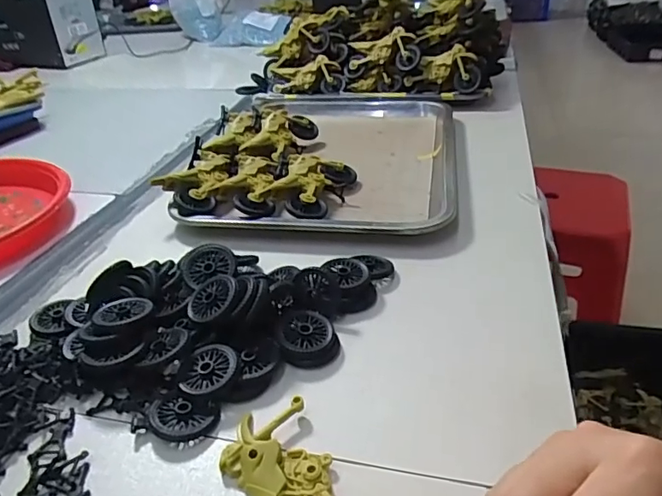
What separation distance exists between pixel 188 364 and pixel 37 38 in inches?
43.87

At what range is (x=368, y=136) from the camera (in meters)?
0.68

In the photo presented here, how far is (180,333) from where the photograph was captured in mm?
334

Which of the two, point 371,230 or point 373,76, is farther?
point 373,76

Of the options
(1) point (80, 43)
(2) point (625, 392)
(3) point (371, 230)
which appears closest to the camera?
(3) point (371, 230)

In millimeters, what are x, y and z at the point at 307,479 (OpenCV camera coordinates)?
(-11, 112, 256)

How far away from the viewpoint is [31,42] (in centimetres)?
115.3

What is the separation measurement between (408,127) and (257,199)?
0.940ft

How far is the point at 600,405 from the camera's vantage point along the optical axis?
88.9 cm

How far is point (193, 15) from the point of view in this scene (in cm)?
134.0

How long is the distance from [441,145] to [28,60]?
1039 millimetres

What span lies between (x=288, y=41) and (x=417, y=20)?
198 mm

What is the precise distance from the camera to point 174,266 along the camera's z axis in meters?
0.41

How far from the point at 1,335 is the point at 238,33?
1.06 meters

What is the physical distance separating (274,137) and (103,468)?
15.89 inches

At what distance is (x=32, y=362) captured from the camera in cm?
33.5

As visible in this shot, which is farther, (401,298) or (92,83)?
(92,83)

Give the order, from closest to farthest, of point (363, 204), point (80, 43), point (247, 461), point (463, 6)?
point (247, 461), point (363, 204), point (463, 6), point (80, 43)

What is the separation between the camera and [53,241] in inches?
19.46

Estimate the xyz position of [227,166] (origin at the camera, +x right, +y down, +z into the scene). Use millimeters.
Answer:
(-105, -83, 537)

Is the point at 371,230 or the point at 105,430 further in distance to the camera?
the point at 371,230

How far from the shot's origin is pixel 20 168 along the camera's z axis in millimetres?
597

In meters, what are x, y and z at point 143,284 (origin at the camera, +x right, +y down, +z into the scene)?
(-0.131, 0.025, 0.370)
